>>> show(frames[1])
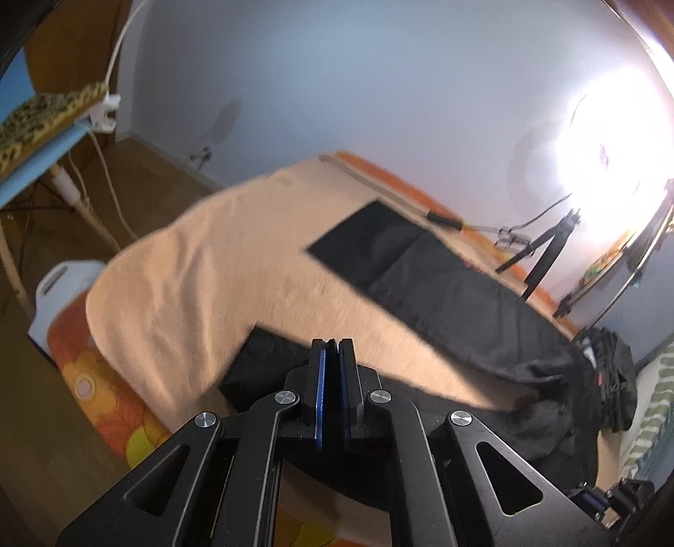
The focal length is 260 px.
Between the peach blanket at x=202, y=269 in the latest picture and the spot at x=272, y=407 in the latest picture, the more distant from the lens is the peach blanket at x=202, y=269 in the latest picture.
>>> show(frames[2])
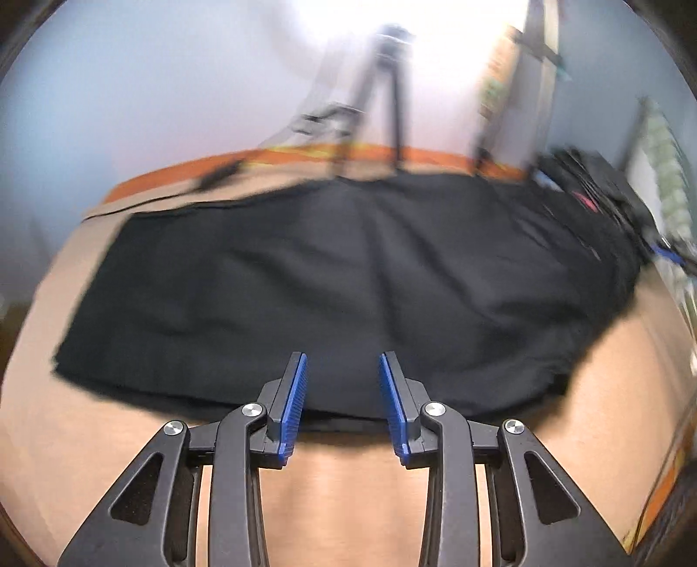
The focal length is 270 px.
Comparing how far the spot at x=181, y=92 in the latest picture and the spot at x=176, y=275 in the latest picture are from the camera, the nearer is the spot at x=176, y=275 in the latest picture.
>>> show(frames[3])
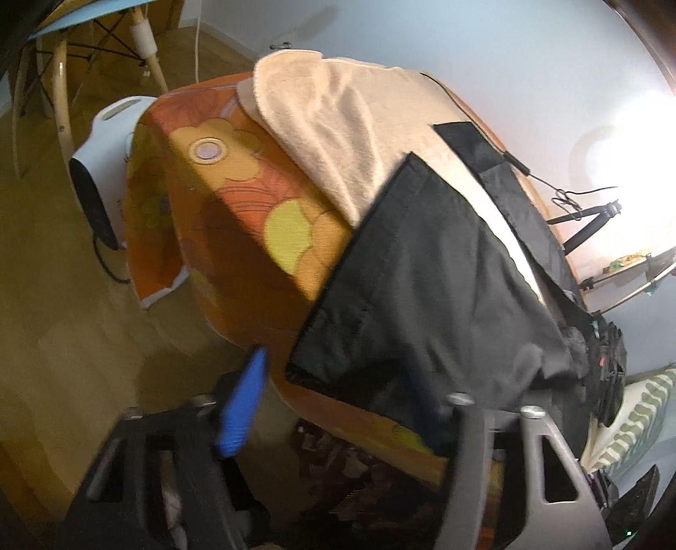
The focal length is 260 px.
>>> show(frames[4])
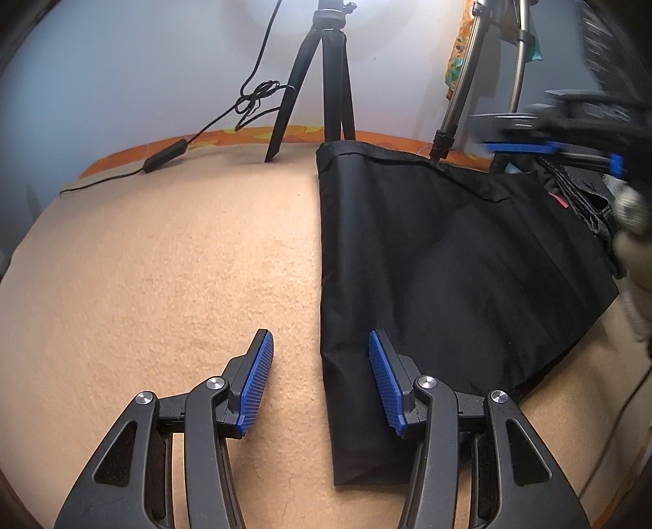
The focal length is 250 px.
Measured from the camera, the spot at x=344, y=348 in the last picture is 120 mm away.
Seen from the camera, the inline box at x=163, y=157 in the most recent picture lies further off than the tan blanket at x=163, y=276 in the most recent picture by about 85 mm.
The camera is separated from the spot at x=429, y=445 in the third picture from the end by 65 mm.
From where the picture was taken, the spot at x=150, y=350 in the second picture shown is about 145 mm away.
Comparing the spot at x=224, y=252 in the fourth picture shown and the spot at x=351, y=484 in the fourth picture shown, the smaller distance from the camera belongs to the spot at x=351, y=484 in the fourth picture shown.
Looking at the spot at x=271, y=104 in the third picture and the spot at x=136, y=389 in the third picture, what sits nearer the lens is the spot at x=271, y=104 in the third picture.
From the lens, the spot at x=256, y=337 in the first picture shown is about 186 mm away.
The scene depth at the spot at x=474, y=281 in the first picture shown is 339 mm.
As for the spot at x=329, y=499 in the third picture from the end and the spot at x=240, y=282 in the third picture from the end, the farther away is the spot at x=240, y=282 in the third picture from the end.
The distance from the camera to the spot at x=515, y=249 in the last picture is 155 mm.
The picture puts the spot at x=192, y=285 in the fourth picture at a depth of 146 mm.
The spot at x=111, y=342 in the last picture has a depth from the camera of 113 mm.
